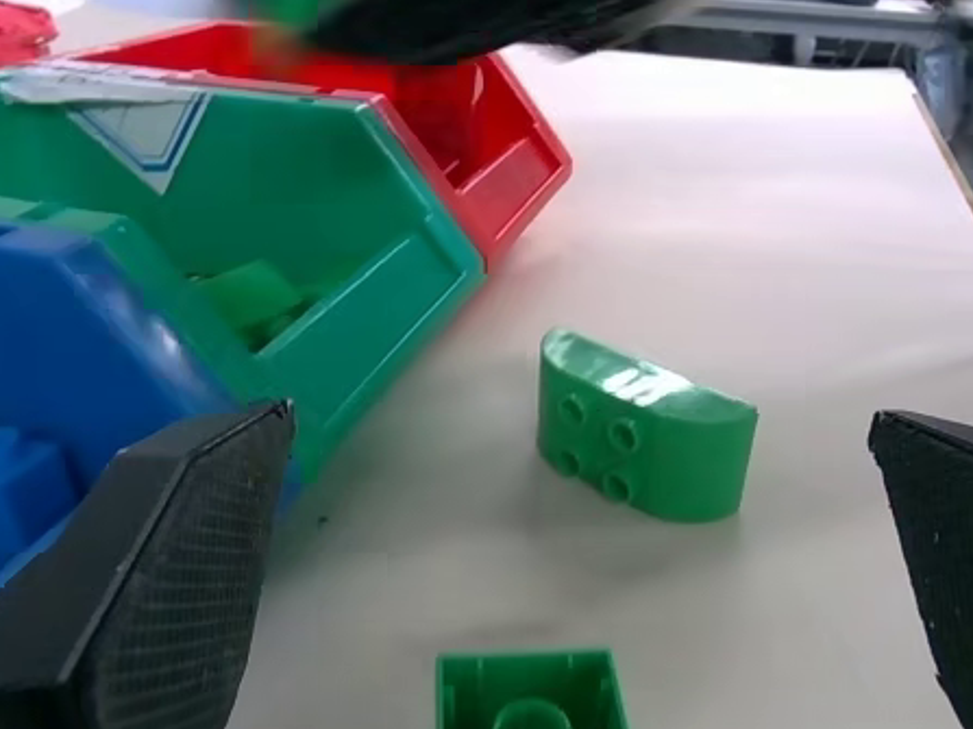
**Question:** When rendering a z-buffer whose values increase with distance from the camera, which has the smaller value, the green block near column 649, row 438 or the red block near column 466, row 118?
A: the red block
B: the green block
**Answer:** B

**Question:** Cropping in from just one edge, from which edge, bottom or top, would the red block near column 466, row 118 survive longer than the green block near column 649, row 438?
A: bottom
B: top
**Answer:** A

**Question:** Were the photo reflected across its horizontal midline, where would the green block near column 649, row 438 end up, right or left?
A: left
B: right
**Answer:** B

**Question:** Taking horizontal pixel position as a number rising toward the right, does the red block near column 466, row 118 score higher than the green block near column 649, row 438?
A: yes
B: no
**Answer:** B

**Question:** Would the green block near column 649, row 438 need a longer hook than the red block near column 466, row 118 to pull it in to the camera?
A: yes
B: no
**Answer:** B

